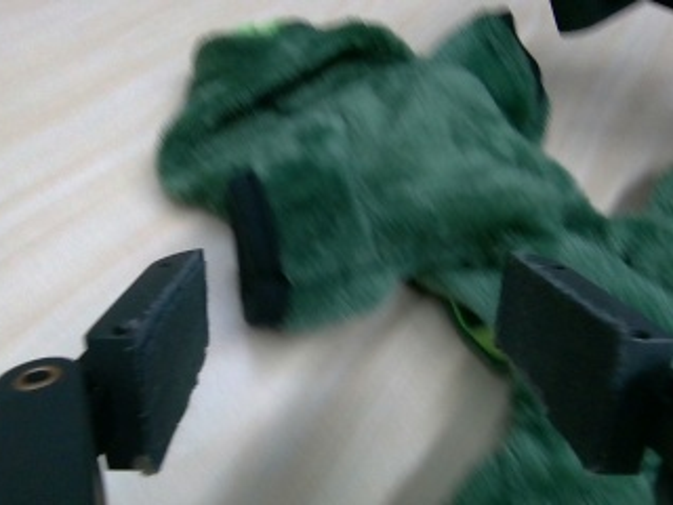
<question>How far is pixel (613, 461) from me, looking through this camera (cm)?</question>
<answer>7.2 centimeters</answer>
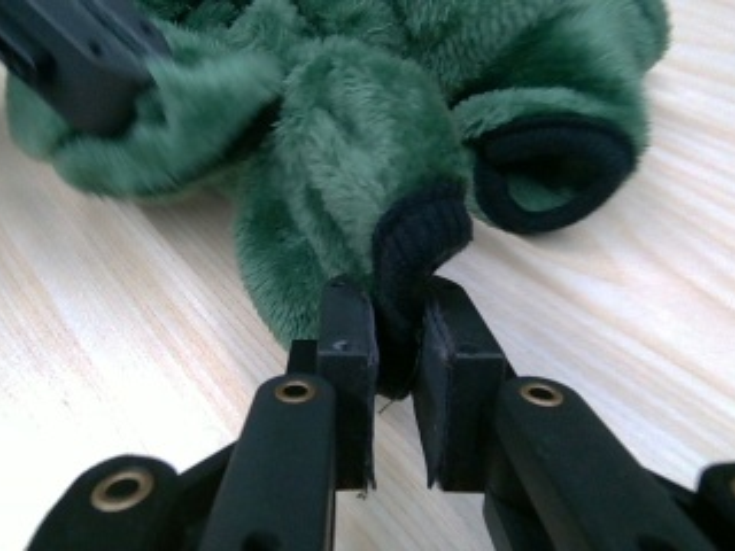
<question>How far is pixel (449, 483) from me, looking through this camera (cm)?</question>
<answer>7.8 centimeters</answer>
